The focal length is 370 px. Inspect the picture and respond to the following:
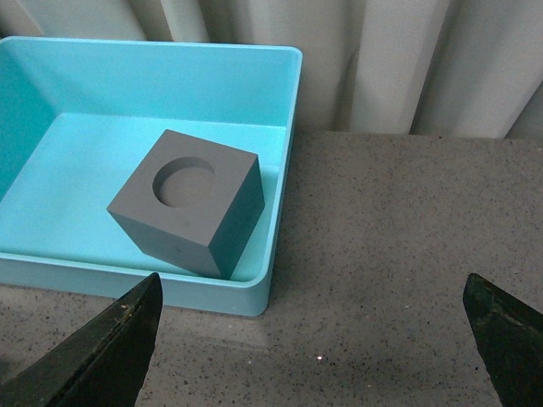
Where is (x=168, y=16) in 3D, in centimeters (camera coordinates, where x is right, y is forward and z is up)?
(-9.7, 34.3, 17.6)

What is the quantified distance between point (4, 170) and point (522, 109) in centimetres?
54.7

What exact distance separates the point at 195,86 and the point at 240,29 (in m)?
0.076

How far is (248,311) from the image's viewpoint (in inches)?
11.36

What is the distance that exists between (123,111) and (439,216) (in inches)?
14.68

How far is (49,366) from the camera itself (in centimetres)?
6.6

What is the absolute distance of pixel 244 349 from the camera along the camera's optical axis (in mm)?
297

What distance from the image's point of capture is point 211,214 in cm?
27.1

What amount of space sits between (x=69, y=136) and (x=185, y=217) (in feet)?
0.851

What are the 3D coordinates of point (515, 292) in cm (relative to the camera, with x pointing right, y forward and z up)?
(20.8, 30.8, -7.5)

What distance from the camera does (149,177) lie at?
295 mm

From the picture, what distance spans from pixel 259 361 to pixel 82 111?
0.364 meters

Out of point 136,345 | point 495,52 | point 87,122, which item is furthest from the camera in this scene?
point 87,122

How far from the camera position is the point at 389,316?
11.97 inches

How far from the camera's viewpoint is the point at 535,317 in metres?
0.079

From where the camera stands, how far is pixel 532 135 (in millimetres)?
419

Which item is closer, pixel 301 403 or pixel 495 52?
pixel 301 403

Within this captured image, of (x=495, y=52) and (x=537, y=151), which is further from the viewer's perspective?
(x=537, y=151)

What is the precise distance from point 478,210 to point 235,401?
28.0cm

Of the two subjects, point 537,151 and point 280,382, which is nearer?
point 280,382

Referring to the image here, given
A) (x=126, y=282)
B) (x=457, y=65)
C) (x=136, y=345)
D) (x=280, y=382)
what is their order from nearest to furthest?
1. (x=136, y=345)
2. (x=126, y=282)
3. (x=280, y=382)
4. (x=457, y=65)

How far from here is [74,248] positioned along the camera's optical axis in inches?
13.95

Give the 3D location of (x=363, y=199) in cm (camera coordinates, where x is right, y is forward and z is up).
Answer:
(9.2, 36.7, 0.4)
